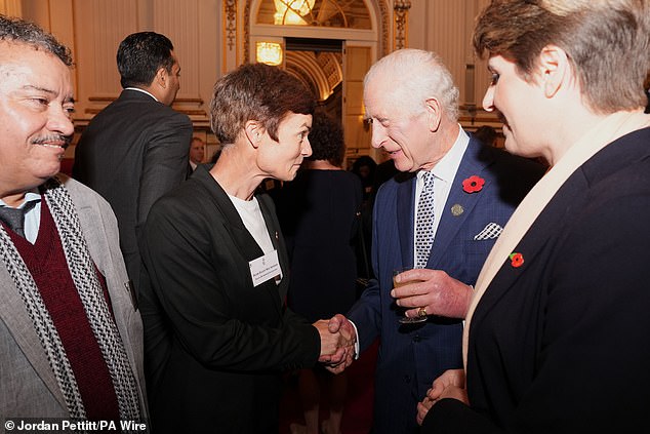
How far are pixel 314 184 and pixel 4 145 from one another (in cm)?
220

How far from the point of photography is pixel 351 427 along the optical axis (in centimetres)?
359

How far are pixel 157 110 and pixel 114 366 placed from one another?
5.64 ft

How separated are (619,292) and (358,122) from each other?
8740 millimetres

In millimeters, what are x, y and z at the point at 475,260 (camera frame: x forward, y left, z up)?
(1716, -526, -151)

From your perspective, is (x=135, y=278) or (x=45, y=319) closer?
(x=45, y=319)

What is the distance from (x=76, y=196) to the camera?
168 centimetres

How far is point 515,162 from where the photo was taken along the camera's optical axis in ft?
6.13

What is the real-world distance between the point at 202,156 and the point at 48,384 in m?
5.29

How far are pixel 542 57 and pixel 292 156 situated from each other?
114cm

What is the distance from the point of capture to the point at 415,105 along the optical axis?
73.1 inches

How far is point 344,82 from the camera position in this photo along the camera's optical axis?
9.03 m

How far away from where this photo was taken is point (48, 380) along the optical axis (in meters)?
1.30

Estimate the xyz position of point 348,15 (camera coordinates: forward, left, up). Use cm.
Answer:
(909, -43, 373)

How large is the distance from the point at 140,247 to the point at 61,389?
57 centimetres

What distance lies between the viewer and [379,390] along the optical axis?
191 cm

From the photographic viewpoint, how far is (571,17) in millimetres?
920

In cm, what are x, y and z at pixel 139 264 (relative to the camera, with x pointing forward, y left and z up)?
(278, 105, -27)

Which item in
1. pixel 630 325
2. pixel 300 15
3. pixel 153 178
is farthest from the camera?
pixel 300 15

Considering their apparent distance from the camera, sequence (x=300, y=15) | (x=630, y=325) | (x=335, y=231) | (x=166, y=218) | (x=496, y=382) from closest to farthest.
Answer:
1. (x=630, y=325)
2. (x=496, y=382)
3. (x=166, y=218)
4. (x=335, y=231)
5. (x=300, y=15)

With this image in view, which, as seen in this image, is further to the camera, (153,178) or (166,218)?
(153,178)

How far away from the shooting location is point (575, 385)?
78 cm

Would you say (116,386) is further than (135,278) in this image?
No
